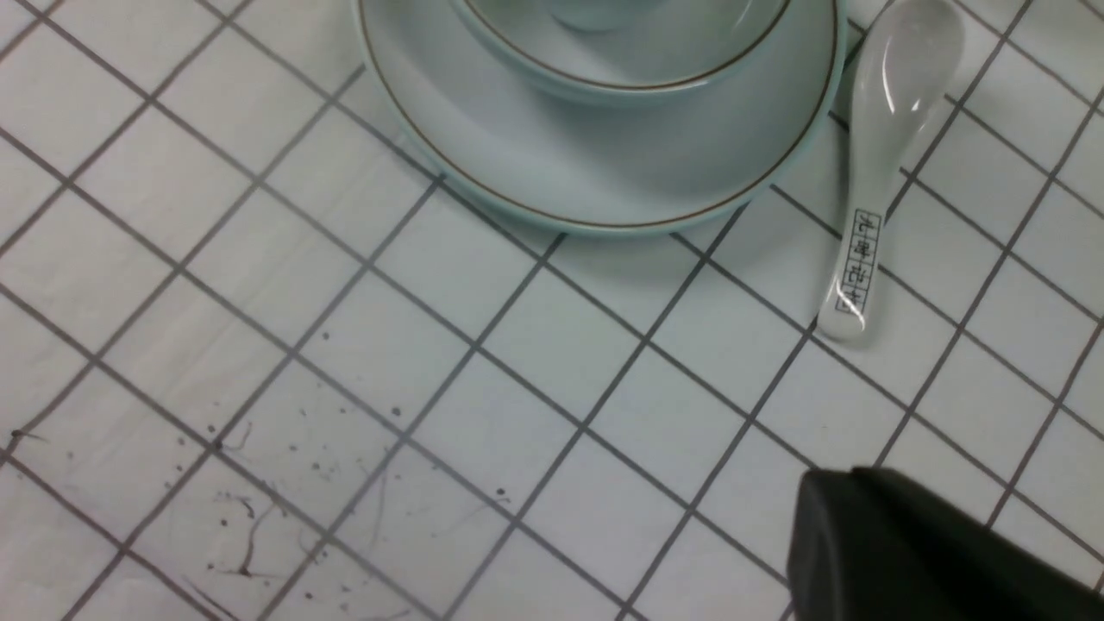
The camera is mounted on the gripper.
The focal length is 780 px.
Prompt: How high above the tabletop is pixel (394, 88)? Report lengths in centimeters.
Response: 1.9cm.

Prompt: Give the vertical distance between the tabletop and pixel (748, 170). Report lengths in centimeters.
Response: 1.7cm.

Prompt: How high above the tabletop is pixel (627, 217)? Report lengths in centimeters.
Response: 1.5cm.

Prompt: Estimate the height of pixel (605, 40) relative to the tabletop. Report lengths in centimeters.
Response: 2.1cm.

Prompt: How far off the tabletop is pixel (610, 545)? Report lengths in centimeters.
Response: 0.0cm.

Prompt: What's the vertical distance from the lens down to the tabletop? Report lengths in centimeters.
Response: 27.5cm.

